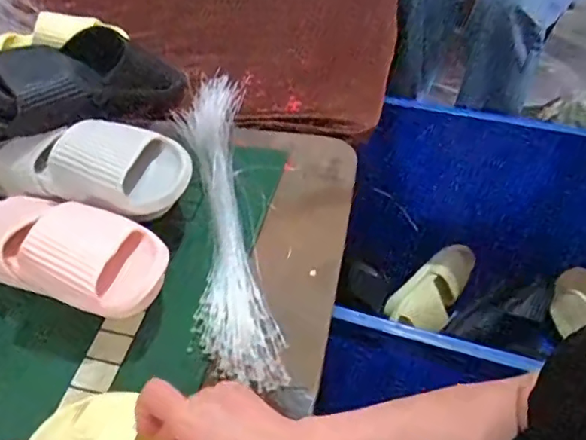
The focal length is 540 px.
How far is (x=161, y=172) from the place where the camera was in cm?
57.7

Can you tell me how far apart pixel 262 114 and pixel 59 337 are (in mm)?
384

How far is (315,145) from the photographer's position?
69.5 centimetres

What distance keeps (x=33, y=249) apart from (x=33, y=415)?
0.521 feet

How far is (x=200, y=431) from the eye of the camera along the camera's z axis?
0.38 m

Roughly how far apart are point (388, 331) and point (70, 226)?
1.248 feet

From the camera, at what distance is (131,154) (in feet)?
1.95

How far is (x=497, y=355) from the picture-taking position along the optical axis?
0.62m

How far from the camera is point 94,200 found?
0.57 meters

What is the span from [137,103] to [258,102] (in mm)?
174

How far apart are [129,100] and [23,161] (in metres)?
0.16

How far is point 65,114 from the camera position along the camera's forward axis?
2.203 feet

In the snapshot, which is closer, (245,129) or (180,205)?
(180,205)

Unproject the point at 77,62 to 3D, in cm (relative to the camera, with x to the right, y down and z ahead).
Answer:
(-27.3, -20.0, 68.0)

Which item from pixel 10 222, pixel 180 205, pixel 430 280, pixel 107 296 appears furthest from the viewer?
pixel 430 280

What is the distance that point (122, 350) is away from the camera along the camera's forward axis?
0.53m

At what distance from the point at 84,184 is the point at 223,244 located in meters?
0.16

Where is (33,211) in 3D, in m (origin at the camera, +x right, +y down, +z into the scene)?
(-0.281, -0.009, 0.580)

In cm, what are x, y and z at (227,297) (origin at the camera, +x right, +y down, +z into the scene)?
(-6.7, 7.9, 55.2)

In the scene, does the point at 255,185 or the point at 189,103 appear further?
the point at 189,103

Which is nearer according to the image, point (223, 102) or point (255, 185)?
point (255, 185)

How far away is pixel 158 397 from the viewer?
0.40m

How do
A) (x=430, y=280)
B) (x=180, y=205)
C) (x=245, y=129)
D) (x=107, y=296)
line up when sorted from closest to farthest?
(x=107, y=296), (x=180, y=205), (x=245, y=129), (x=430, y=280)
